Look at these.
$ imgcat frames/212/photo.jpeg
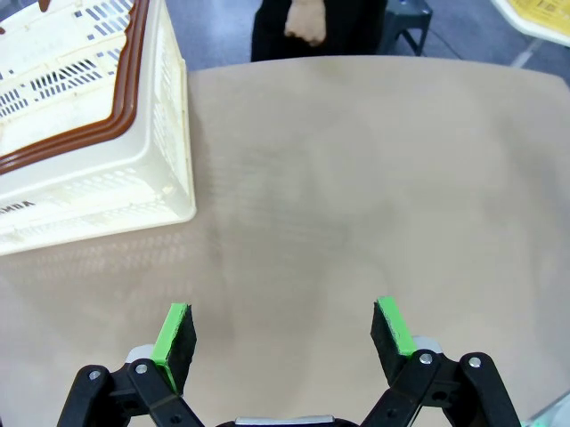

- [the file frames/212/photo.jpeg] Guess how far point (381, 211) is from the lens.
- Approx. 38.4 centimeters
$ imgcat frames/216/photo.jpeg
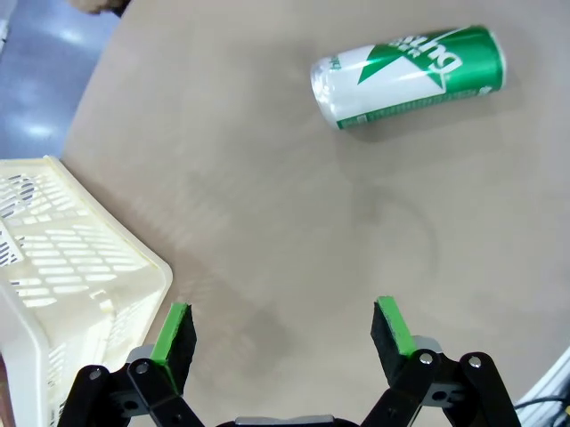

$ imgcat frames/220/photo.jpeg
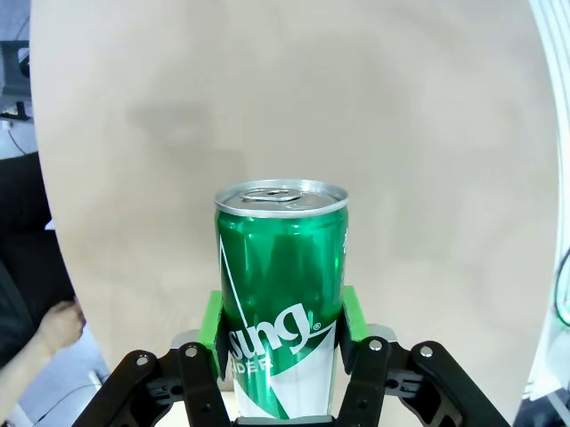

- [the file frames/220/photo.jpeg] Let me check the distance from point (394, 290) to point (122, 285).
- Approx. 30.3 centimeters
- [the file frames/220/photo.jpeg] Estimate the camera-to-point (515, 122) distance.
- Approx. 24.9 centimeters
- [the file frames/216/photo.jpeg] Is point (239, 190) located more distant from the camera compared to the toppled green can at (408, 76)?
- Yes
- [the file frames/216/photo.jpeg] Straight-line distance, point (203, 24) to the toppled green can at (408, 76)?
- Approx. 20.2 centimeters
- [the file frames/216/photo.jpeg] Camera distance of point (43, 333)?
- Approx. 15.6 centimeters
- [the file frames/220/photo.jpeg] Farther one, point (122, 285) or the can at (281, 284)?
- Point (122, 285)
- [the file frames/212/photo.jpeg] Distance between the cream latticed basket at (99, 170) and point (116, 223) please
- Approx. 14.1 centimeters
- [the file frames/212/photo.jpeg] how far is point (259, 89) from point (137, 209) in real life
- Approx. 24.2 centimeters
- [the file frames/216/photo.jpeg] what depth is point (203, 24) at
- Approx. 26.6 centimeters
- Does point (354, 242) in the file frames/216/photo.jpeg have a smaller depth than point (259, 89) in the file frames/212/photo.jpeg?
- Yes
